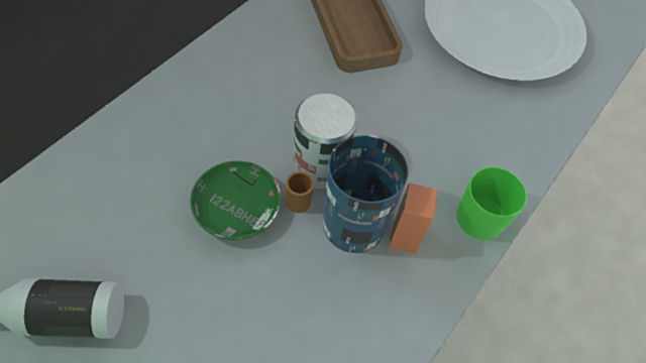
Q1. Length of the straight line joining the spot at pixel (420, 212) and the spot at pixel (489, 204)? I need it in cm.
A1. 15.8

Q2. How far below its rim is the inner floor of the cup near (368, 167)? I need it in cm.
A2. 12.8

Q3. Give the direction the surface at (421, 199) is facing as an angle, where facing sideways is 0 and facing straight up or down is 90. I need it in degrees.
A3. 90

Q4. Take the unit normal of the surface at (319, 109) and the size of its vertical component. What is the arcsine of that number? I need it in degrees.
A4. 90

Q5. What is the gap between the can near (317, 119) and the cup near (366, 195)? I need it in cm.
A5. 1.6

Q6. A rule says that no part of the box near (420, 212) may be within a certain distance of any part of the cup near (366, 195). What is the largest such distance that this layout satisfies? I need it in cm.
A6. 0.6

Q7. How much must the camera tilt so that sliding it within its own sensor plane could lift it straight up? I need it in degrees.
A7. 58

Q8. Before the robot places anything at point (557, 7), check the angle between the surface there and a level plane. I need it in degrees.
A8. 25

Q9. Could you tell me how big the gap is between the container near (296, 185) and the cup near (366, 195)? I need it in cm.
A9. 1.9

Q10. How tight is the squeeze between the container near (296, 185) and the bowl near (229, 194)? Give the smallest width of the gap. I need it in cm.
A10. 0.7

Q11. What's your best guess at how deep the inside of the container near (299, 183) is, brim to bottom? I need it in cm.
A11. 4.3

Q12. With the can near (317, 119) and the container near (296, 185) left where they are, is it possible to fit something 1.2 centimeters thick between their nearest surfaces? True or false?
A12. false

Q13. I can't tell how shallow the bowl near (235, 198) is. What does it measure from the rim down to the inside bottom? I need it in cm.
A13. 2.3

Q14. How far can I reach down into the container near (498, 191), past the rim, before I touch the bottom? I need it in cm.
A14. 6.2

